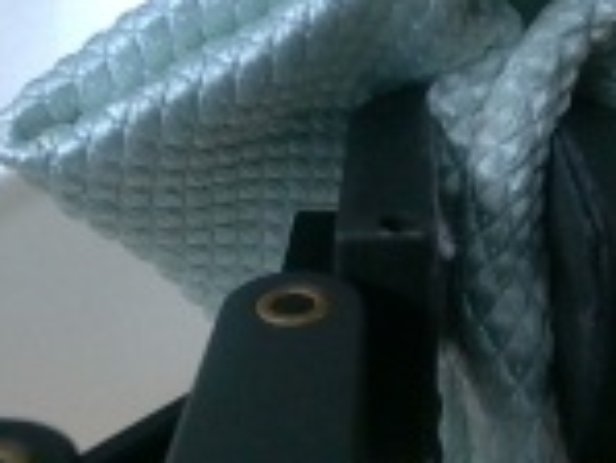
Could you estimate how far point (584,167) is from the camera? Reply in plain English. 8.3 cm.
In this photo, does the pale green woven cloth near (448,72) lie less than 5 cm from the point the shot was taken from? Yes or no? No.
Quick check: how far is the pale green woven cloth near (448,72) from point (80,192)? Reply in plain English. roughly 4.2 cm
How much extra depth does point (498,283) have over point (332,394)? Reply in plain English. Estimated 2.6 cm.
Looking at this photo, what's the depth of point (80,192)? Reply in plain English. The camera is 9.6 cm from point (80,192).
Looking at this photo, what's the depth of point (130,126)? Reply in plain English. Looks like 9.3 cm.
Please verify whether the lens is less than 19 cm from point (398,159). Yes or no? Yes.
